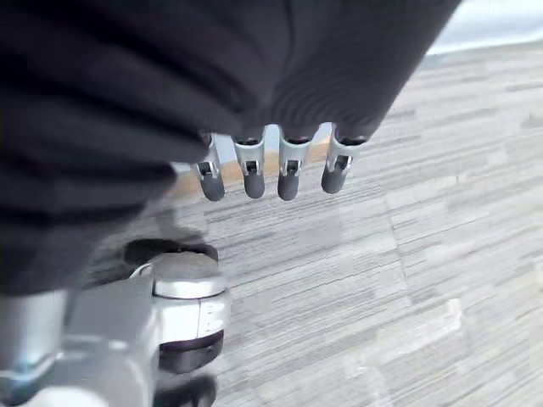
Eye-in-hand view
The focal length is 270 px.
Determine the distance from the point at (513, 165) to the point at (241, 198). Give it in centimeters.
That's roughly 81.0 centimeters.
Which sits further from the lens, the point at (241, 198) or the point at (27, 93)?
The point at (241, 198), it's more distant.
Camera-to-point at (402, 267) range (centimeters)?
Somewhere near 69.4 centimeters.
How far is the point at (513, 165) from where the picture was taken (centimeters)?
About 78.0 centimeters from the camera.
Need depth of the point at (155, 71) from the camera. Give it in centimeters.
Maybe 4.8 centimeters.
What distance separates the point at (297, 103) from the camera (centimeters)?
Somewhere near 7.1 centimeters.
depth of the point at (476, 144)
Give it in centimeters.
Roughly 75.6 centimeters.
